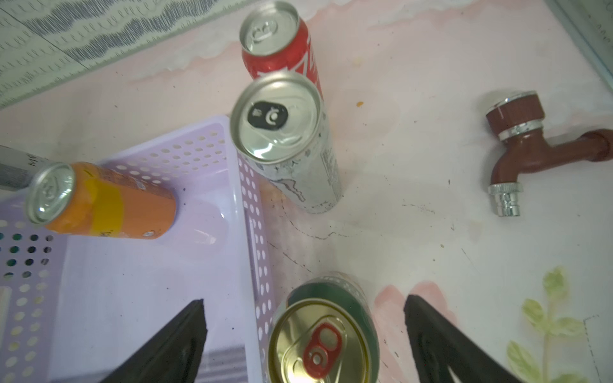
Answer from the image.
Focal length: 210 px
Distance from camera: which is greater, the point at (480,42) or the point at (252,243)?

the point at (480,42)

which one is more distant the point at (397,277) or the point at (438,117)

the point at (438,117)

How far into the scene is the point at (172,298), counting from the camera?

about 259 mm

Of the point at (521,161) and the point at (146,355), which is a longer way from the camera?

the point at (521,161)

